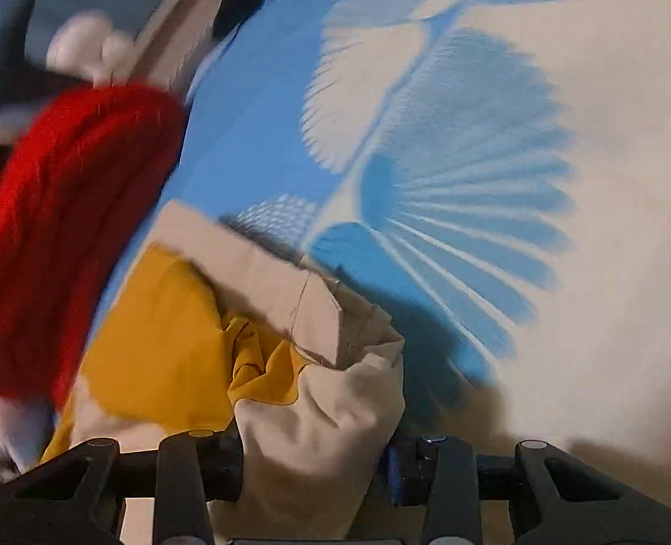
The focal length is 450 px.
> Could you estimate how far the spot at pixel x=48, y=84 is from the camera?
696 millimetres
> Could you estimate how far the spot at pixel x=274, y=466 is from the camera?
106 millimetres
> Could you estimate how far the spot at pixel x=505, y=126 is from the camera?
186 millimetres
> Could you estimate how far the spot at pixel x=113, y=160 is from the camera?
609 millimetres
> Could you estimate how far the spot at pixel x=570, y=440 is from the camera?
116 millimetres
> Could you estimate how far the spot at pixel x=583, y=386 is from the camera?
119 millimetres
